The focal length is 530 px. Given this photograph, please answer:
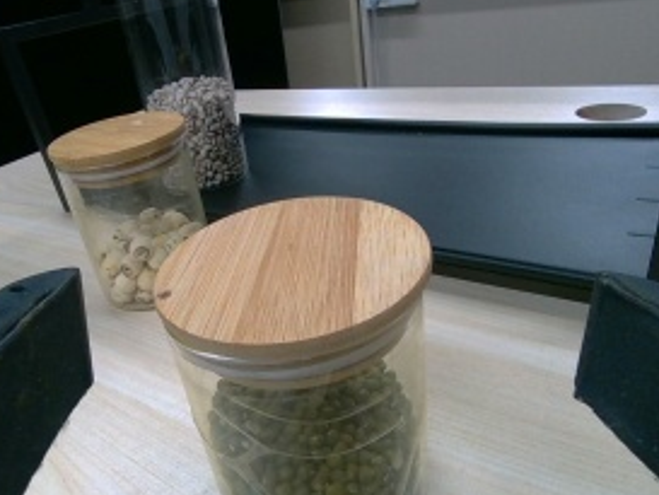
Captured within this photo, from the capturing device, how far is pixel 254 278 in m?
0.137

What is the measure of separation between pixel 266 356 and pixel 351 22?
2068mm

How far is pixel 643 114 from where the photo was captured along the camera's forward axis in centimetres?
47.7

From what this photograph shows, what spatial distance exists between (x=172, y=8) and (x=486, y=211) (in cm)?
24.2

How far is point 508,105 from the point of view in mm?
546

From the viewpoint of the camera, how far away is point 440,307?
26.6 centimetres

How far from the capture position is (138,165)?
0.252 metres

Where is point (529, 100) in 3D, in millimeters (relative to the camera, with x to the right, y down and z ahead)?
(203, -150, 556)

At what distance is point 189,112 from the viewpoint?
0.369 m

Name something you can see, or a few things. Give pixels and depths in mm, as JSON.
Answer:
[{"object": "tall grain jar", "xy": [187, 80], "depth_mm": 361}]

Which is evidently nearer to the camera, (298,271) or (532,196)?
(298,271)

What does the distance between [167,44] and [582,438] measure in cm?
32.6

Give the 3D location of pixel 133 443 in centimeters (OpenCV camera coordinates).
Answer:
(-7.9, 7.9, 20.4)

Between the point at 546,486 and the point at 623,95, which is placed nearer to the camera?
the point at 546,486

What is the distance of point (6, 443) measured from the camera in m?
0.066

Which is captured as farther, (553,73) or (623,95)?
(553,73)

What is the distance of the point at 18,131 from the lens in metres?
0.905

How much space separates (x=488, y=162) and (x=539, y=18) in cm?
158.0
